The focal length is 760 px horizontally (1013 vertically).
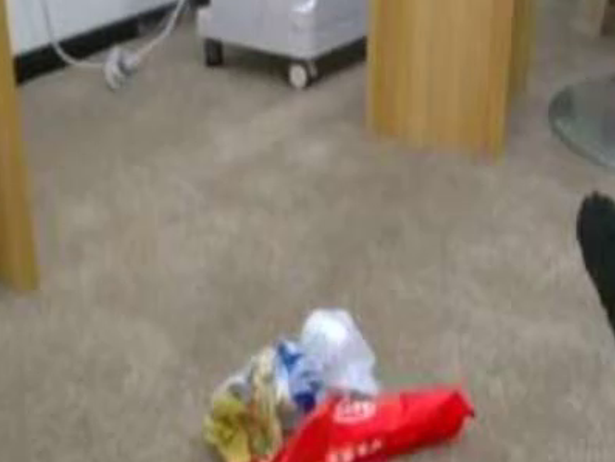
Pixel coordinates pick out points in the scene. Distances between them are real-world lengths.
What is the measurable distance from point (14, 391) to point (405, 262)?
48.7 centimetres

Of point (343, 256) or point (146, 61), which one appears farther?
point (146, 61)

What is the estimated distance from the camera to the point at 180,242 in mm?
1003

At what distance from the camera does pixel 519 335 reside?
835 mm

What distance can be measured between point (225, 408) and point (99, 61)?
3.991 feet

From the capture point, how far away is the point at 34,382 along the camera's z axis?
75.9 centimetres

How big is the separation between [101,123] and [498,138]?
71.3 cm

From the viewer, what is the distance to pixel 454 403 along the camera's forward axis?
0.682 meters

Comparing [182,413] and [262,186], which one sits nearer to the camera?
[182,413]

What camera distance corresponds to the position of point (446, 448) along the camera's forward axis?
2.268ft

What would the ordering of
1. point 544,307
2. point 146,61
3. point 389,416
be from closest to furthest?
1. point 389,416
2. point 544,307
3. point 146,61

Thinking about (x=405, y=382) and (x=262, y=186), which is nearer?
(x=405, y=382)

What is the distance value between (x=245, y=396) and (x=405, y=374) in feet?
0.654

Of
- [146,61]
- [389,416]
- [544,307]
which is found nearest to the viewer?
[389,416]

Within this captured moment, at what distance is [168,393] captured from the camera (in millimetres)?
750

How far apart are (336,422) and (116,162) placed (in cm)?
71.3

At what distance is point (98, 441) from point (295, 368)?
19.3 cm

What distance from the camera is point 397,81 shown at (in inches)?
49.82

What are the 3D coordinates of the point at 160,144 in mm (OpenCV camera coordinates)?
(-260, -115, 1296)

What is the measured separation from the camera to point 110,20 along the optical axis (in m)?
1.807

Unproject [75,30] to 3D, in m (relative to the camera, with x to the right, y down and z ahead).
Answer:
(-0.556, -0.361, 1.730)

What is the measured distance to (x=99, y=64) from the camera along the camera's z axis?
1.700m

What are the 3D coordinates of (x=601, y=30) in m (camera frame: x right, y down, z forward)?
(0.678, -0.351, 1.817)
